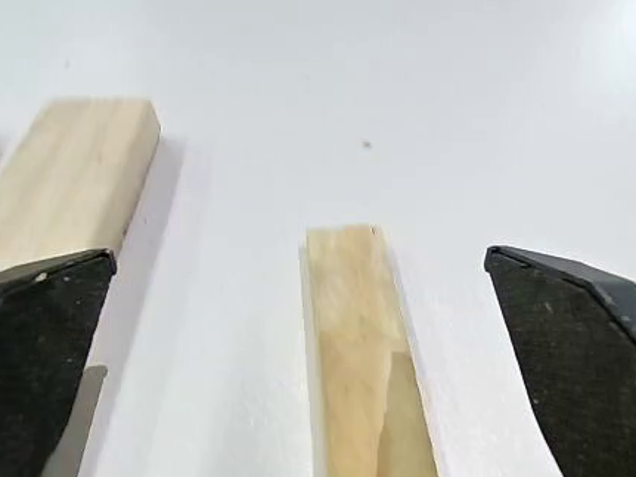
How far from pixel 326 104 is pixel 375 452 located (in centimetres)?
15.0

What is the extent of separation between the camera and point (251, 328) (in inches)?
5.39

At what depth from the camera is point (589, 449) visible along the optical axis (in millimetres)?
70

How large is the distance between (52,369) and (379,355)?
0.265ft

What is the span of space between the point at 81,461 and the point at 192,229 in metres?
0.08

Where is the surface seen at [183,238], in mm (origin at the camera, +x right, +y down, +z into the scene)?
(-47, 0, 154)

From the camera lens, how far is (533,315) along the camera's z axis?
0.08m

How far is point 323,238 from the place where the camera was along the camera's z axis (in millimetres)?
149

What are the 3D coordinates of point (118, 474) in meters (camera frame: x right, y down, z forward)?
(-0.050, 0.059, 0.109)

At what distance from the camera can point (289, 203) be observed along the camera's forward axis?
16.9cm

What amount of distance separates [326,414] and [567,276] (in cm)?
6.6

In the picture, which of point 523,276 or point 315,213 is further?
point 315,213

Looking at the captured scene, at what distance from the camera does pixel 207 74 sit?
21.1 cm

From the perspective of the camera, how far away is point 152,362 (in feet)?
0.42

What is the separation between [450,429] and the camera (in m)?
0.13

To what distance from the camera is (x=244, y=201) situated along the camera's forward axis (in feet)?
0.55

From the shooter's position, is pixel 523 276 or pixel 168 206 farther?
pixel 168 206

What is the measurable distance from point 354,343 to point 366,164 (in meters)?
0.09

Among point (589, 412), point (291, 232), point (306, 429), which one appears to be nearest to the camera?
point (589, 412)

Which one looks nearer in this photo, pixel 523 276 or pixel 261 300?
pixel 523 276

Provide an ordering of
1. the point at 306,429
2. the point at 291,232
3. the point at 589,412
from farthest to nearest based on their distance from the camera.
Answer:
the point at 291,232 → the point at 306,429 → the point at 589,412

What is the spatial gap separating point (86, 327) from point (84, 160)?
8.9 centimetres

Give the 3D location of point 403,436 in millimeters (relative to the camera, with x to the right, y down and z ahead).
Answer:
(21, 49, 113)
